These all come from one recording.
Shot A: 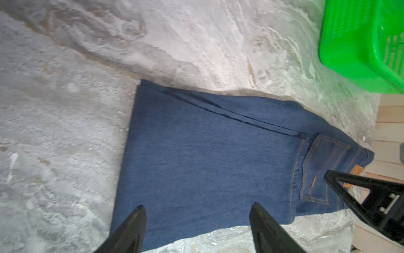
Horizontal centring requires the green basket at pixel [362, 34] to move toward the left.
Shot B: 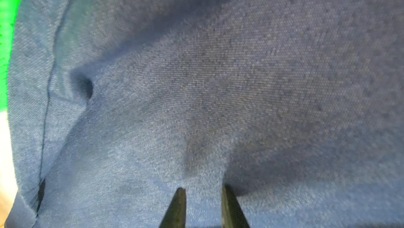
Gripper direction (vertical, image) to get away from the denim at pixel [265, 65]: down.
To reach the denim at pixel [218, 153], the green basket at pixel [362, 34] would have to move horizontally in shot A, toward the left.
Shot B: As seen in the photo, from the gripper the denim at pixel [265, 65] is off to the right.
